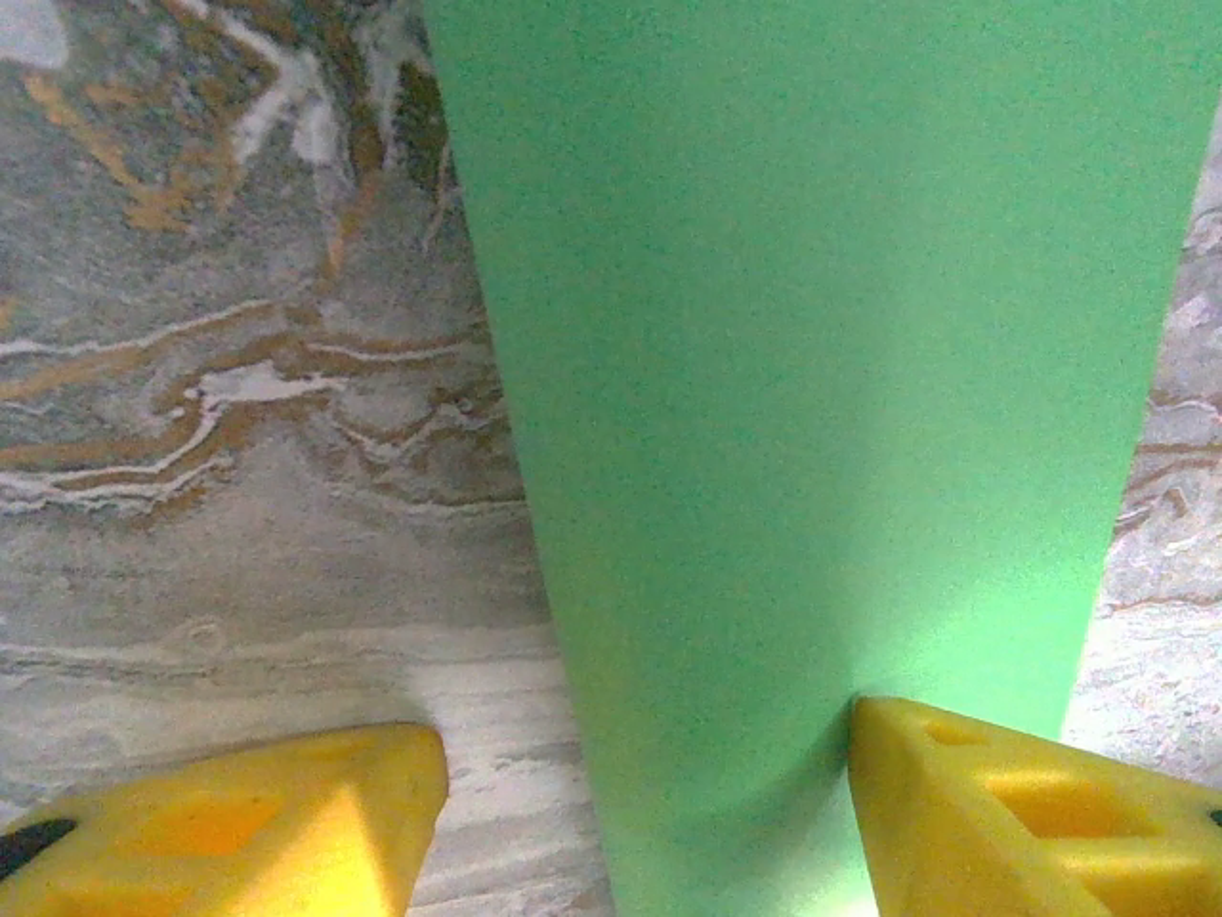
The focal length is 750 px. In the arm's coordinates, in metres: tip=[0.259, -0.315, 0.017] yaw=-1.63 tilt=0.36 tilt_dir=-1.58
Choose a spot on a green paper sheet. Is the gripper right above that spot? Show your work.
Green paper sheet: at (829, 262)
Spot straight below the gripper: (623, 726)
Error right in the image ≈ 0.022 m
Error up in the image ≈ 0.057 m
Image right, in the arm's axes = (cos(yaw), sin(yaw)) = (cos(-1.63), sin(-1.63)) = (-0.059, -0.998)
Image up, in the arm's axes = (-sin(yaw), cos(yaw)) = (0.998, -0.059)
Move = error right * image right + error up * image up = 0.022 * (-0.059, -0.998) + 0.057 * (0.998, -0.059) = (0.056, -0.025) m
New position = tip + move = (0.259, -0.315) + (0.056, -0.025) = (0.315, -0.340) m
Length of the move = sqrt(0.056^2 + (-0.025)^2) = 0.061 m
Lined up (within 0.02 m)? 0.061 >= 0.02, so no
